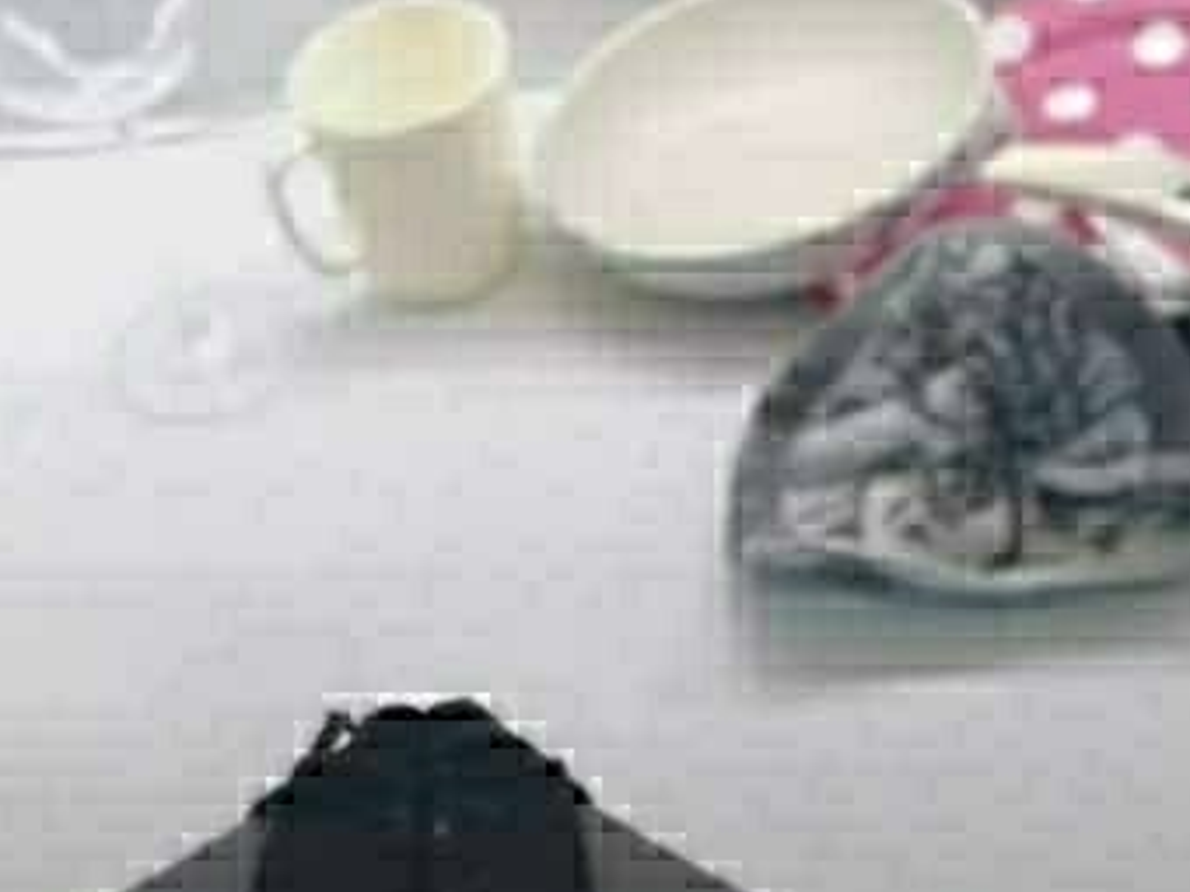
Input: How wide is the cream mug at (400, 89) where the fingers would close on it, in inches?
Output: Approximately 2.9 inches.
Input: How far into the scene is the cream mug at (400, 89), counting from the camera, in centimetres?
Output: Roughly 74.8 centimetres.
